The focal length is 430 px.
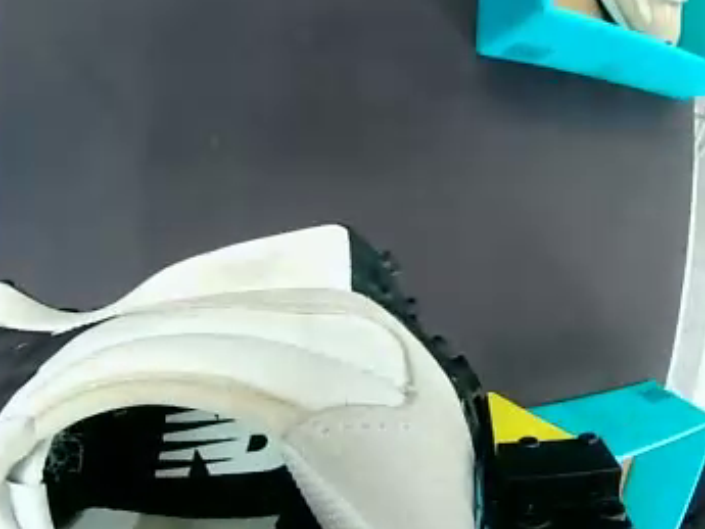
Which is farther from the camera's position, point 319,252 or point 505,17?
point 505,17

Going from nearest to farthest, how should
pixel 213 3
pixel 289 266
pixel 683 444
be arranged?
pixel 289 266, pixel 213 3, pixel 683 444

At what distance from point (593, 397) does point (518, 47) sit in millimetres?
436

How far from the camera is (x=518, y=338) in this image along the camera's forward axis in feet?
1.501

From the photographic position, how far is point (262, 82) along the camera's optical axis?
38.4 centimetres

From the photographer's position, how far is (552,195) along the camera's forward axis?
0.428 meters

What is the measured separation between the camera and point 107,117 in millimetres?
375

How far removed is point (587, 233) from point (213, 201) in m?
0.408

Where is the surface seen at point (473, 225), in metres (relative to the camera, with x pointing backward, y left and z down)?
(-0.428, -0.123, -0.040)

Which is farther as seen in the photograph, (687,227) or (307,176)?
(687,227)

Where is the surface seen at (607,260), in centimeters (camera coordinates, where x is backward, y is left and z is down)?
(-45.0, -30.3, -0.2)

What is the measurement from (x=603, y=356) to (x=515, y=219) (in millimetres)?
229

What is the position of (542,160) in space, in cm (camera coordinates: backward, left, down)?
(-42.0, -20.1, -11.3)

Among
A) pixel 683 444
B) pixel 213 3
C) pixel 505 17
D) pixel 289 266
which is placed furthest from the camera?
pixel 683 444

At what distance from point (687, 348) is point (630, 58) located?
5.619 ft

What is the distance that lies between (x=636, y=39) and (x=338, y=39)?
278mm

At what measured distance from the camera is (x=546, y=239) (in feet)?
1.437

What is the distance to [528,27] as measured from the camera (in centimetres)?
29.6

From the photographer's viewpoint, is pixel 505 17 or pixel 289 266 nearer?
pixel 289 266

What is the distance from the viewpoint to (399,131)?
0.403 metres

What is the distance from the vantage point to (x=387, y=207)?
0.417m

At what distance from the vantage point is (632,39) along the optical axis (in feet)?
0.878

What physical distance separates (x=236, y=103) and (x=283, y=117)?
0.050 m
